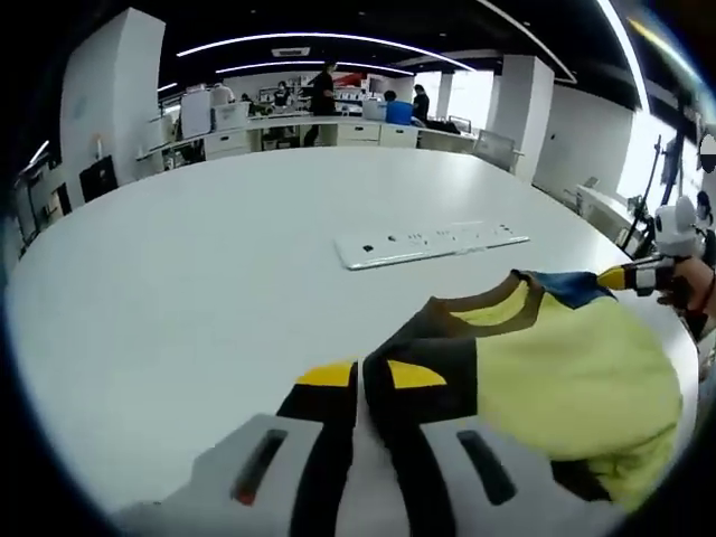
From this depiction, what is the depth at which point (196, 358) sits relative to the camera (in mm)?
123

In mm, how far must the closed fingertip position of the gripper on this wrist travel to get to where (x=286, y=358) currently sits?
53

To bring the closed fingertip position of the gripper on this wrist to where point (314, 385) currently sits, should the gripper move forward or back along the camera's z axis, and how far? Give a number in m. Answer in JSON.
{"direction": "back", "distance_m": 0.038}

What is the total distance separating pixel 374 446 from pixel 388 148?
0.806 metres

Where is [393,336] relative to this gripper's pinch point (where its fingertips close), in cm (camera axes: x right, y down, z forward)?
(2.0, 0.0, 3.4)

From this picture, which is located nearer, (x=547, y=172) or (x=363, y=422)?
(x=363, y=422)

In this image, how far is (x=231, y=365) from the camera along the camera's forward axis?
0.414 feet

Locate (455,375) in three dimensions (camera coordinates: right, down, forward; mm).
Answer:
(43, 54, 100)

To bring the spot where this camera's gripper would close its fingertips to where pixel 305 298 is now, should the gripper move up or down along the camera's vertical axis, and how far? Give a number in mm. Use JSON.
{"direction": "up", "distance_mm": 23}

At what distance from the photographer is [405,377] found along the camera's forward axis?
9.5 cm

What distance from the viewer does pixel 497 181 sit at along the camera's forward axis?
58.3 centimetres

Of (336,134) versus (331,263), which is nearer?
(331,263)

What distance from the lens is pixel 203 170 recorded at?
0.480 meters

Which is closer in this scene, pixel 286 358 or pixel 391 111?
pixel 286 358

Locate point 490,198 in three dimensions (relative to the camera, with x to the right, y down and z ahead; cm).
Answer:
(25.8, -13.8, 43.9)

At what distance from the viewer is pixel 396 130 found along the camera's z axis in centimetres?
195.2

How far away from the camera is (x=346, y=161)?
0.538 metres

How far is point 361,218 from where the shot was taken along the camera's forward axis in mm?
297

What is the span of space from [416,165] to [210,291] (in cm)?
56.0

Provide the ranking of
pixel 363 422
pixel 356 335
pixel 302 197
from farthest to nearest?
pixel 302 197
pixel 356 335
pixel 363 422

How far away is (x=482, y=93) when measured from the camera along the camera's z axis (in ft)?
12.523

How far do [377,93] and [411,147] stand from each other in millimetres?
3259

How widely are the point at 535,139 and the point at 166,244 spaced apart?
4826mm

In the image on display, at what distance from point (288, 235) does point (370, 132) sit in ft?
6.561

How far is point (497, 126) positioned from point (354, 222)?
4.643 m

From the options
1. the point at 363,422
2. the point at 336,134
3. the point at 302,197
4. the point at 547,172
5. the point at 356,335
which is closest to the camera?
the point at 363,422

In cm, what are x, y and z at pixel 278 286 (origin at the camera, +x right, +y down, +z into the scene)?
(-7.6, 1.9, 18.9)
